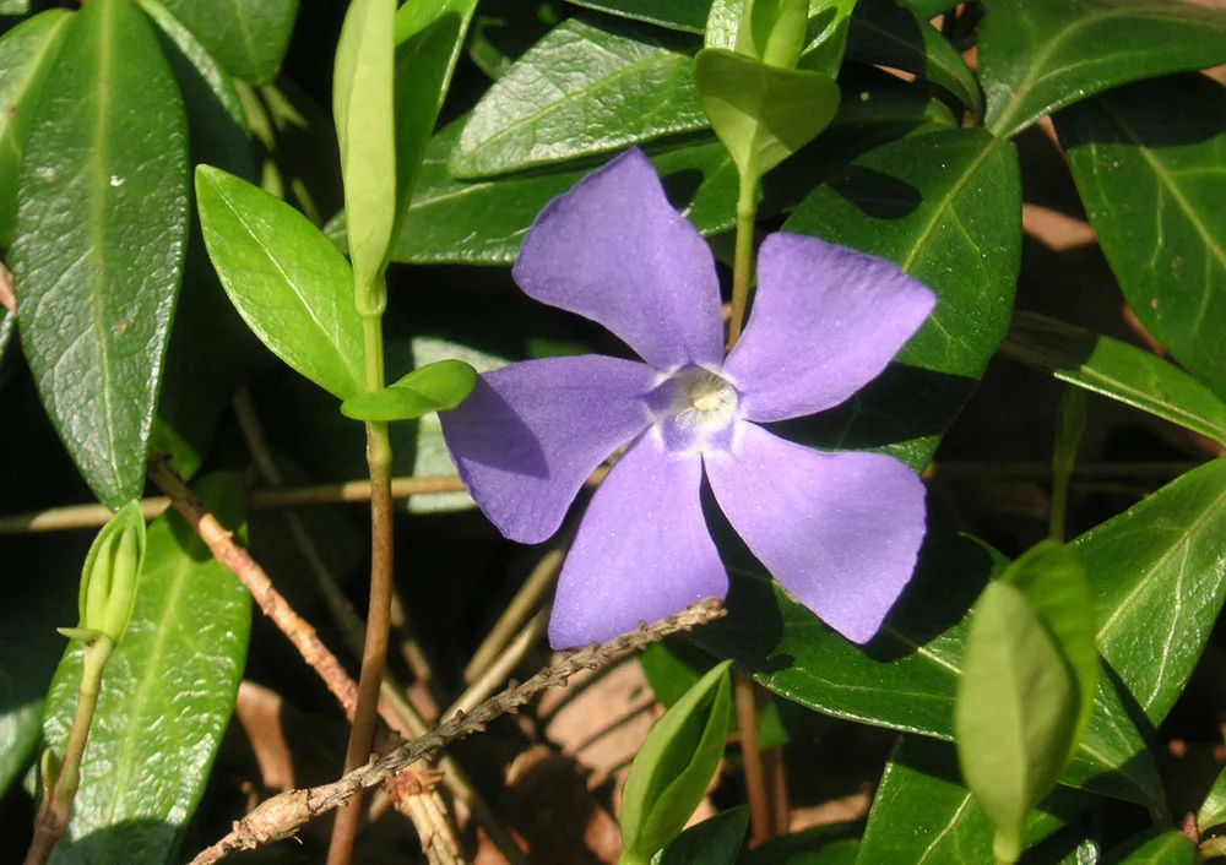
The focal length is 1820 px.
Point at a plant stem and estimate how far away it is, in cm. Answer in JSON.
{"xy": [71, 759], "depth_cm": 12.5}
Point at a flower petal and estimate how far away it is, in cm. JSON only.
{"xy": [628, 265], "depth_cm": 12.0}
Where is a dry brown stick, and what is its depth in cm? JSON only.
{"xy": [258, 585], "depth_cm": 13.6}
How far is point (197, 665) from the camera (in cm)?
13.8
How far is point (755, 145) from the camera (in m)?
0.12
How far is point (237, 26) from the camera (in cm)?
14.2
